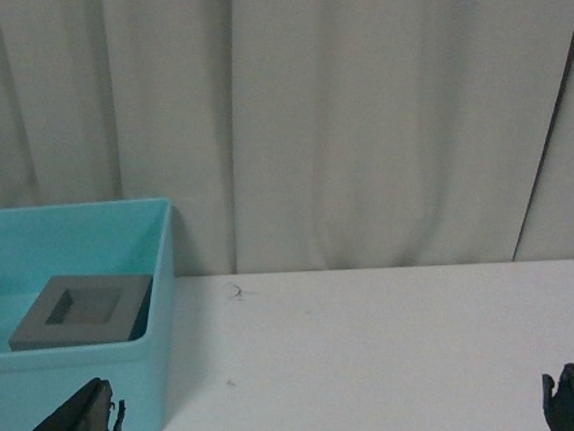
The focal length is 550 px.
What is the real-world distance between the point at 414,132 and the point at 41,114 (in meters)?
0.36

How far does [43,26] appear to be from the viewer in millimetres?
470

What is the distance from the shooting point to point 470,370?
476 mm

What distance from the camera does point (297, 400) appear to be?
44.2 cm

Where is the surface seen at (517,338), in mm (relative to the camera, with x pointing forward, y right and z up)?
(514, 218, -117)

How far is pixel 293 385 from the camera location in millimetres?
458

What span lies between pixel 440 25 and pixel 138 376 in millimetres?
395

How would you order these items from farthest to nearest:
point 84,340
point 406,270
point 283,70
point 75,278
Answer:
point 406,270, point 283,70, point 75,278, point 84,340

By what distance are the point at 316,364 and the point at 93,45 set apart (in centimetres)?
34.8

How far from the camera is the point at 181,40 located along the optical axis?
19.20 inches

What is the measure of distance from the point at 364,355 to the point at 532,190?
0.863 ft

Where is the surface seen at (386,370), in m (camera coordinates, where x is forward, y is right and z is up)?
(0.475, 0.087, -0.137)

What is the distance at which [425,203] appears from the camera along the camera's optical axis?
1.948 feet

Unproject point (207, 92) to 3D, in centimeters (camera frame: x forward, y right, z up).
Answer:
(51.4, -7.5, 11.4)

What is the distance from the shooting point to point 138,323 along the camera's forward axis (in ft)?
1.35

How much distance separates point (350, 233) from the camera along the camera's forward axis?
60.8cm

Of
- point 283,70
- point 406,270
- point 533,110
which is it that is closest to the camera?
point 283,70

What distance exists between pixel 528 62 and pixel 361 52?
0.489ft

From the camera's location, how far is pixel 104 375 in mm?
359

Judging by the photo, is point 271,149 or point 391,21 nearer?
point 391,21

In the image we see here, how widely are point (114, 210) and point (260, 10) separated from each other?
24.1 cm

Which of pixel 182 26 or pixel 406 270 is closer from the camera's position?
pixel 182 26

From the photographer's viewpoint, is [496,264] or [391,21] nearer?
[391,21]
